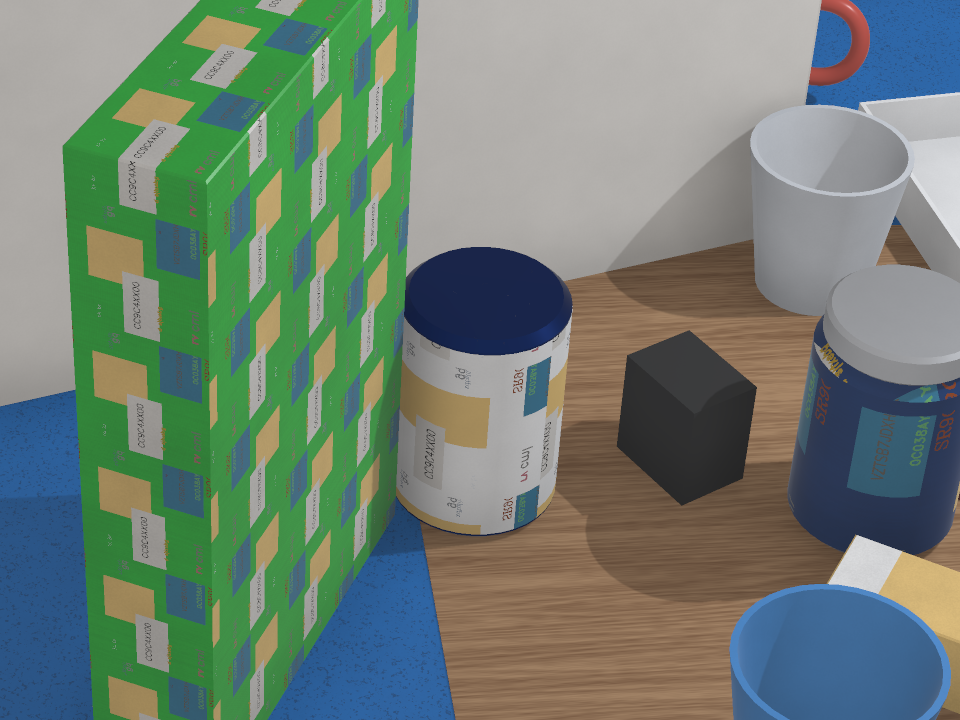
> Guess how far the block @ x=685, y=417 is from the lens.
Estimated at 113.7 cm.
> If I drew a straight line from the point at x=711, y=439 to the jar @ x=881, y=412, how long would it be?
I get 9.2 cm.
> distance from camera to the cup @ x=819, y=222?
123.5 cm, roughly.
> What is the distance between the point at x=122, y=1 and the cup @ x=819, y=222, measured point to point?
roughly 35.6 cm
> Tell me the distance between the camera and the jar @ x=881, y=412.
108.5 cm or so.
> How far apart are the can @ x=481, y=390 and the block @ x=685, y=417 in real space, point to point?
My estimate is 10.6 cm.
